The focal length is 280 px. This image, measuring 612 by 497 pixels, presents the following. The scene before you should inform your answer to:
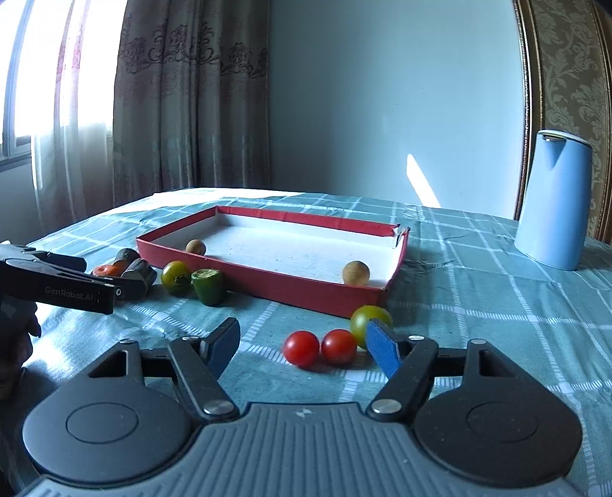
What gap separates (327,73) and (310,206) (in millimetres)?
935

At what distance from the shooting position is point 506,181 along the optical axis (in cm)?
86.1

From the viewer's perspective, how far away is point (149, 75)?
843mm

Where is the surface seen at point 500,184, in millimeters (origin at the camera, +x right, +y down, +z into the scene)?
(756, -266, 881)

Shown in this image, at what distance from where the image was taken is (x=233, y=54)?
1128 mm

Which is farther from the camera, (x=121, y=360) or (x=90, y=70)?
(x=90, y=70)

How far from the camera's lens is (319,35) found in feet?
3.60

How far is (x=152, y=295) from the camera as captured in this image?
0.28 m

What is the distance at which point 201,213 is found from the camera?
455 mm

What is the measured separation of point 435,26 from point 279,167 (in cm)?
106.1

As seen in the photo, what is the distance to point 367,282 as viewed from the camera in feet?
0.96

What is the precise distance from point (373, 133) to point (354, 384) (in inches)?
46.01

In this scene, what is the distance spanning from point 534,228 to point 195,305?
52.6 cm

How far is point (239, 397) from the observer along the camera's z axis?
6.41 inches

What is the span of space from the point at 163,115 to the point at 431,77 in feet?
3.53

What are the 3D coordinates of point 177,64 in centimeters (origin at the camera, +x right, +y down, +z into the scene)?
(-48.5, -73.4, 84.6)

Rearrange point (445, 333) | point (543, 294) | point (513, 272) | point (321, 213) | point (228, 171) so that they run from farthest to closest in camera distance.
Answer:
point (228, 171), point (321, 213), point (513, 272), point (543, 294), point (445, 333)

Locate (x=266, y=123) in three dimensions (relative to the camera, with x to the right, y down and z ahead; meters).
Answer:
(-0.194, -0.693, 1.399)

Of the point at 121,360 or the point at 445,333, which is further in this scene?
the point at 445,333

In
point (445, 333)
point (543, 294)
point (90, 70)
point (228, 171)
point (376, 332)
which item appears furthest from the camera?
point (228, 171)

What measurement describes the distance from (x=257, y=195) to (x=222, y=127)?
0.73 m

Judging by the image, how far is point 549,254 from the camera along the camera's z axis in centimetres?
35.0

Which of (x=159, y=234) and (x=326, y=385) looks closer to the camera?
(x=326, y=385)
